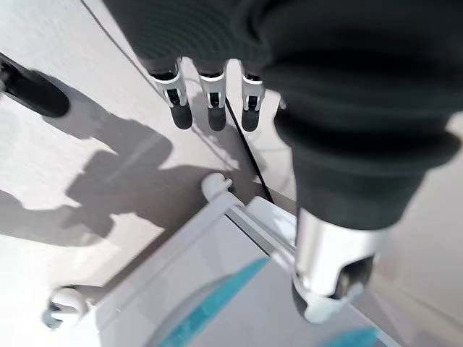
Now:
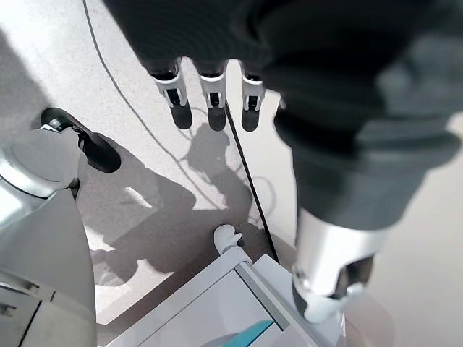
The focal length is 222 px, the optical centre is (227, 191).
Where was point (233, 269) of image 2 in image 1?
[224, 214]
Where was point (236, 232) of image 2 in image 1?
[225, 179]
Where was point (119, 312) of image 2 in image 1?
[113, 272]
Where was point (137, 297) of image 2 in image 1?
[128, 256]
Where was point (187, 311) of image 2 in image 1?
[179, 260]
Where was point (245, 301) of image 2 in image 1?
[238, 242]
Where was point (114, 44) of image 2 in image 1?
out of view
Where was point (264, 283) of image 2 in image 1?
[257, 222]
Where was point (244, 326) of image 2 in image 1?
[238, 266]
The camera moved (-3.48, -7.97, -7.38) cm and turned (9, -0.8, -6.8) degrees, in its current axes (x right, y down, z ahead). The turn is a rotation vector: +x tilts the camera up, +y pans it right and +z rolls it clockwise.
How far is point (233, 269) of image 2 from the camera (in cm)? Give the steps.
Same point in image 1: (224, 214)
Lens distortion: small
Without the rotation = (224, 214) rotated by (-9, 0.8, 6.8) degrees = (222, 250)
Disparity in y = 250 - 269 = -19 px
Pixels from centre = 250 - 191 = 59 px
Depth = (focal length · move down - pixels from centre · move ahead) / disparity = (222 · (-7.97) - 59 · (-7.38)) / (-19) = (-1769.34 - (-435.42)) / (-19) = -1333.92 / (-19) = 70.2 cm
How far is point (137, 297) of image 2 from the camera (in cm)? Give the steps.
Same point in image 1: (128, 256)
Lens distortion: small
Without the rotation = (128, 256) rotated by (-9, 0.8, 6.8) degrees = (117, 282)
Disparity in x = 117 - 137 = -20 px
Pixels from centre = 117 - 227 = -110 px
Depth = (focal length · move right - pixels from centre · move ahead) / disparity = (222 · (-3.48) - (-110) · (-7.38)) / (-20) = (-772.56 - 811.8) / (-20) = -1584.36 / (-20) = 79.2 cm
